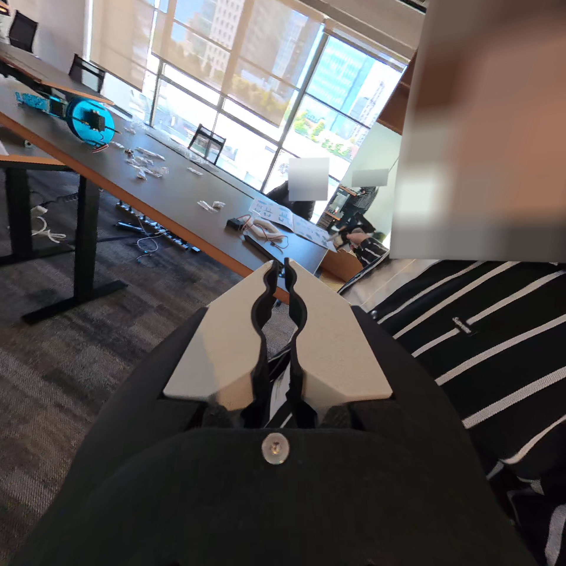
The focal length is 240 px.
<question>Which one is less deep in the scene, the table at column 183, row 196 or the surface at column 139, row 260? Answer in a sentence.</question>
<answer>Out of the table at column 183, row 196 and the surface at column 139, row 260, closest to the camera is the table at column 183, row 196.</answer>
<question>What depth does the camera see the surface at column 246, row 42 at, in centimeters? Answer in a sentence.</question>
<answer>Relative to the camera, the surface at column 246, row 42 sits at a depth of 351.0 centimeters.</answer>
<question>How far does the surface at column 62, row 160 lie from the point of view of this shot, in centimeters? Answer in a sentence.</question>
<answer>Seen from the camera, the surface at column 62, row 160 lies at a depth of 64.1 centimeters.</answer>
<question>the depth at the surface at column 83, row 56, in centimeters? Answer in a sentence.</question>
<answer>Seen from the camera, the surface at column 83, row 56 lies at a depth of 402.7 centimeters.</answer>
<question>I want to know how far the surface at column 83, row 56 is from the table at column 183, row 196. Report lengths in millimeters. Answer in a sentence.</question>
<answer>The vector from the surface at column 83, row 56 to the table at column 183, row 196 has a length of 5726 millimeters.</answer>
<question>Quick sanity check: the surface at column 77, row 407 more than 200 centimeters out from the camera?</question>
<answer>No</answer>
